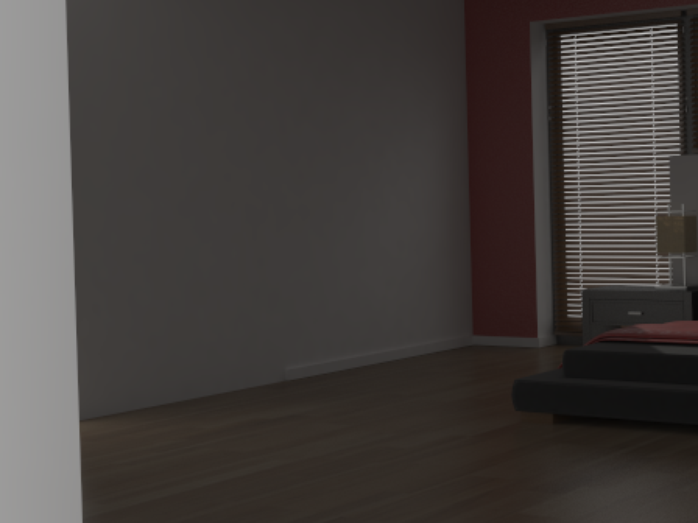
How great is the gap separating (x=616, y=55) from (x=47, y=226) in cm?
688

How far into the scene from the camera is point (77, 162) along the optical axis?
21.4 feet

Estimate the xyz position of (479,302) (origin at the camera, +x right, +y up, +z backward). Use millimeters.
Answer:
(864, -274, -9135)

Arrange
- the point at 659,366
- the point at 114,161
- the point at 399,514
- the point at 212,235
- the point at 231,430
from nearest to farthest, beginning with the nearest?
the point at 399,514 < the point at 659,366 < the point at 231,430 < the point at 114,161 < the point at 212,235

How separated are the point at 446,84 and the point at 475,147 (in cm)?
47

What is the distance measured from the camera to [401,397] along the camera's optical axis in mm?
6888

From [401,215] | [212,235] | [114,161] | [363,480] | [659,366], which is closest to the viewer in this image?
[363,480]

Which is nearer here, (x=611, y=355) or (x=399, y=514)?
(x=399, y=514)

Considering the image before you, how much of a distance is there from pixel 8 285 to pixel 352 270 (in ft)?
19.8

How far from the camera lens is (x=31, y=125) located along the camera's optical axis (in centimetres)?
217

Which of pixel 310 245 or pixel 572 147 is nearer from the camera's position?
pixel 310 245

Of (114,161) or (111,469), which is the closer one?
(111,469)

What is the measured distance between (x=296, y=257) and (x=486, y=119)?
196 cm

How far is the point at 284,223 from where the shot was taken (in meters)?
7.67

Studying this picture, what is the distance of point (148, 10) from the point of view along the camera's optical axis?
686 centimetres

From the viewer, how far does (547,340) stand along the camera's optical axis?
29.3 feet

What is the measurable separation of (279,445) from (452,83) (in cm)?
393

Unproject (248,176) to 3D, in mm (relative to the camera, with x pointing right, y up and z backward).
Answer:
(-533, 455, -7440)

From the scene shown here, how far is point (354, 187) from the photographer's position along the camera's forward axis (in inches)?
321

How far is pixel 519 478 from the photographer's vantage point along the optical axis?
190 inches

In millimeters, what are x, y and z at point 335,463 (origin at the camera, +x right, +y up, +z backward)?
(-47, -761, -5261)

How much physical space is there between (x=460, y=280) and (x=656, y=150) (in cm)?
154

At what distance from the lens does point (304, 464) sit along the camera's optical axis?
17.3 feet
